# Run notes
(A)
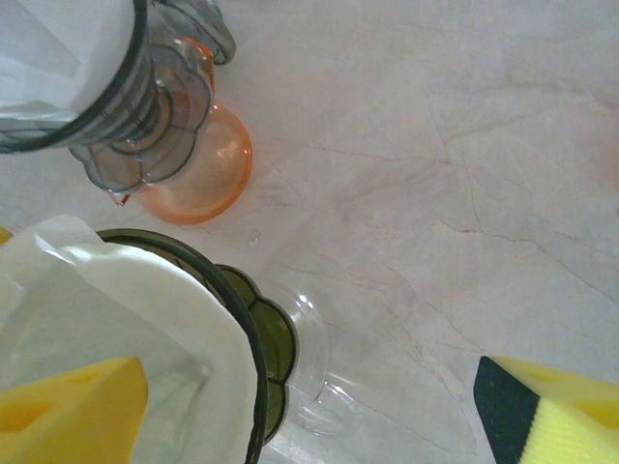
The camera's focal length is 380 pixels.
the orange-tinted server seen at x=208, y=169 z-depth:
31.2cm
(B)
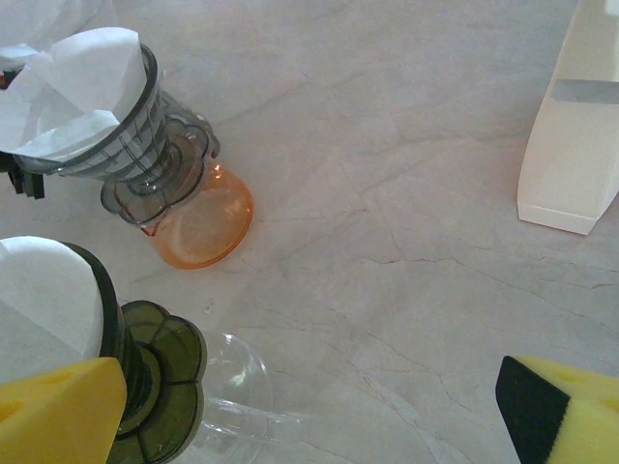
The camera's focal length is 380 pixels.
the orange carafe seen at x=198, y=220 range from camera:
37.7cm
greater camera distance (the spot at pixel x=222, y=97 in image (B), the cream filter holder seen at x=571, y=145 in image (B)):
the spot at pixel x=222, y=97 in image (B)
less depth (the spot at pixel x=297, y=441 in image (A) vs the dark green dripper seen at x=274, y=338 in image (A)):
the dark green dripper seen at x=274, y=338 in image (A)
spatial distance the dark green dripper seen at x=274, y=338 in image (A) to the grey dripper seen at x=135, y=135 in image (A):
13.4cm
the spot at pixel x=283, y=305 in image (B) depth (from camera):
31.0cm
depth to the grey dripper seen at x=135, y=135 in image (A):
21.0cm
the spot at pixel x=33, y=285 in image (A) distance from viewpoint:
12.1cm
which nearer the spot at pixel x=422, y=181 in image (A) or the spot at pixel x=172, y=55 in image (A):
the spot at pixel x=172, y=55 in image (A)
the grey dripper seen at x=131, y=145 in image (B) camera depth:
23.1cm
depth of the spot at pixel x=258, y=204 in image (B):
36.8cm
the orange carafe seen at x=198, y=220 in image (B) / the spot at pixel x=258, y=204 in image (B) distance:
6.4cm
